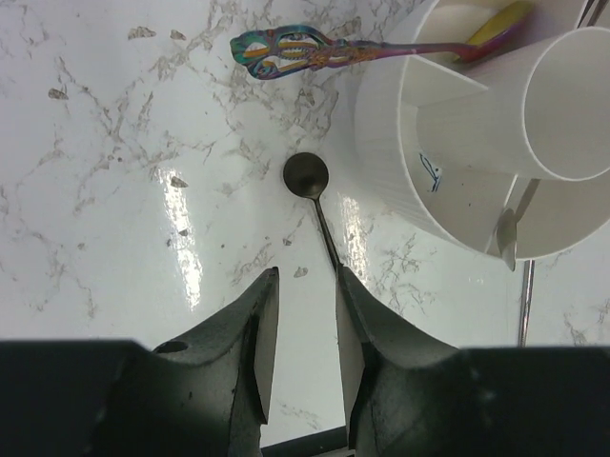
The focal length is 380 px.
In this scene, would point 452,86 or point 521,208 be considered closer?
point 452,86

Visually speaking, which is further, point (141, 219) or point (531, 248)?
point (141, 219)

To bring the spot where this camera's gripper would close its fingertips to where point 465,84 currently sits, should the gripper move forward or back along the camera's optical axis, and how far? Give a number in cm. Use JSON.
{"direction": "forward", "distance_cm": 2.6}

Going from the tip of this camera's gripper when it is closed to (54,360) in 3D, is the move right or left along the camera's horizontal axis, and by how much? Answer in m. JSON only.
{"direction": "left", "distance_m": 0.021}

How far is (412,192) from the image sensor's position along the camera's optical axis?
175 mm

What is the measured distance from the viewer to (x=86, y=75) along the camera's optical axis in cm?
22.3

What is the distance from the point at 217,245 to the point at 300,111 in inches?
4.20

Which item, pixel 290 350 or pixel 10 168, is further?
pixel 290 350

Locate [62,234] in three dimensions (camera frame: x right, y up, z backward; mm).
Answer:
(-159, -3, -238)

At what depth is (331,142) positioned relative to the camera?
258 millimetres

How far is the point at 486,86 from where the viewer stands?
0.17 meters

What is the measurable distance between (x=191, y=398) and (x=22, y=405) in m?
0.02

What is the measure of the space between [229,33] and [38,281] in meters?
0.20

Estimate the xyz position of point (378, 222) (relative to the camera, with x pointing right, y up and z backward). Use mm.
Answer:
(50, 6, -276)

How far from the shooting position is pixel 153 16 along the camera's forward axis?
223 millimetres

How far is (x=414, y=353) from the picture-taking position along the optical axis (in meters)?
0.07

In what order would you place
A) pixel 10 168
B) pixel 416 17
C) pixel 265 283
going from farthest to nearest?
pixel 10 168 > pixel 416 17 > pixel 265 283

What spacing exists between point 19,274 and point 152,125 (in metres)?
0.13

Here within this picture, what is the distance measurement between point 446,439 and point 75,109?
0.854 feet

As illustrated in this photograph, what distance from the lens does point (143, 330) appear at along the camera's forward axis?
0.26m

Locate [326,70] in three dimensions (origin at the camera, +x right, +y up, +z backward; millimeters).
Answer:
(11, 106, -248)

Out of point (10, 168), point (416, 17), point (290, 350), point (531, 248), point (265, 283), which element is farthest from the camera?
point (290, 350)

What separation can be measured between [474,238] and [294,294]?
133 mm

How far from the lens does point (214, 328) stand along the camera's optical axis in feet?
0.28

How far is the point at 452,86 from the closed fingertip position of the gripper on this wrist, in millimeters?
120

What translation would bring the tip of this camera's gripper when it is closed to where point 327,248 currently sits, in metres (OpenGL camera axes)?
(0.014, 0.005, -0.124)

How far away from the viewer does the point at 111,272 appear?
0.25m
